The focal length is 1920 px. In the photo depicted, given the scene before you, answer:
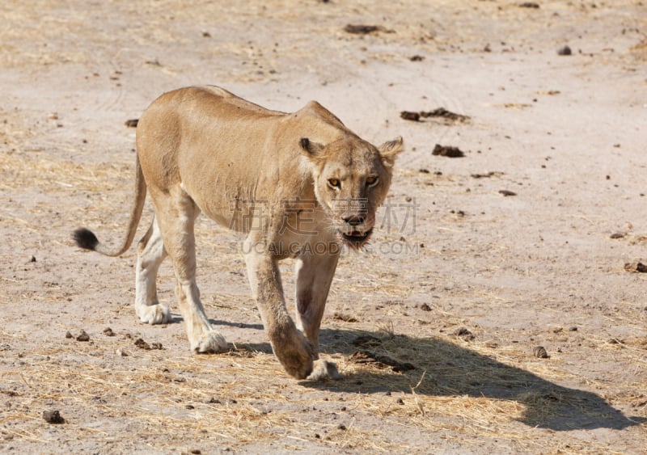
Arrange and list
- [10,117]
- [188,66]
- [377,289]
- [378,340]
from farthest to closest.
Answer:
1. [188,66]
2. [10,117]
3. [377,289]
4. [378,340]

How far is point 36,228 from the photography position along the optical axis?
61.0 ft

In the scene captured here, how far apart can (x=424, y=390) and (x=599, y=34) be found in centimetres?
2942

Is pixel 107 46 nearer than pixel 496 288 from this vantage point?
No

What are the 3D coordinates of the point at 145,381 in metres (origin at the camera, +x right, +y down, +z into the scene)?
(-1.07, 0.92, 11.55)

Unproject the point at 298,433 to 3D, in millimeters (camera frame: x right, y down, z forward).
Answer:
(-135, 1092, 10180)

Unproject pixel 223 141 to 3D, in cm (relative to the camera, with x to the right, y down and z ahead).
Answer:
(-68, -58, 1302)

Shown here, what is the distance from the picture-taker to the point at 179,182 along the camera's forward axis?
44.9 feet

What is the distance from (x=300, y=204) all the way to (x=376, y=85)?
21233 millimetres

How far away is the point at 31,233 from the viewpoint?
59.9 feet

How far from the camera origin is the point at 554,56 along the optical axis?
3766cm

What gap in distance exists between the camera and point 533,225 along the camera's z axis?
20.3m

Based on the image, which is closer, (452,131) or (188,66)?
(452,131)

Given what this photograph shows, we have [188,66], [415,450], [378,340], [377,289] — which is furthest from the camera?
[188,66]

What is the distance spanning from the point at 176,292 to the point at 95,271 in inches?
123

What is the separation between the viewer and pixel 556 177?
78.1 ft

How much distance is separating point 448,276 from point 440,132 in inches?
398

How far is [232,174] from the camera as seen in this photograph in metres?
12.7

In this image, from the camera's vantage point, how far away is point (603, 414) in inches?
446

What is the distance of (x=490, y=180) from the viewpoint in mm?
23375

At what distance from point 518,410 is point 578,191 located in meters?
11.6

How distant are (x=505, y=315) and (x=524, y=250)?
355 cm

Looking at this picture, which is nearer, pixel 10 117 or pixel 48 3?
pixel 10 117
